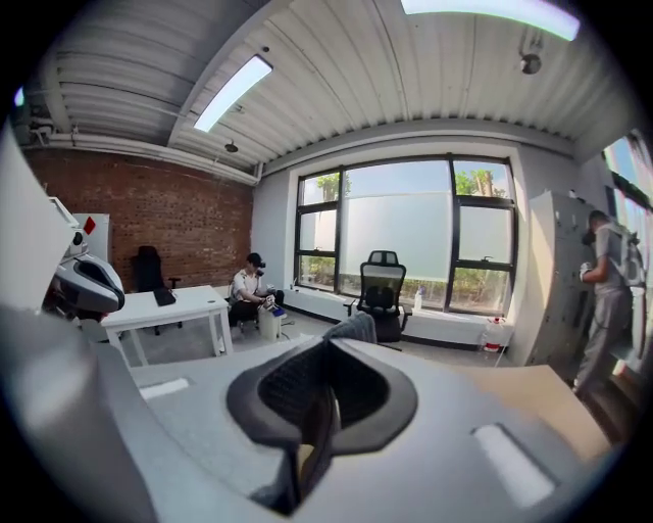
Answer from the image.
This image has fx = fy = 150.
(1) the depth at the surface at (386, 145)? Report lengths in m. A rough figure will do. Digits only.
Solution: 1.7
(2) Calculate the distance from the surface at (330, 177) to the surface at (386, 145). Report lengths in m. A rough figure will do. Digits only.
Solution: 1.1
(3) Guess how far the surface at (220, 216) is from the lens. Report lengths in m. A rough figure will do. Digits only.
Solution: 2.6
(4) The surface at (330, 177): how much farther than the surface at (394, 236)? Report lengths in m. A rough figure will do. Digits only.
Solution: 0.4
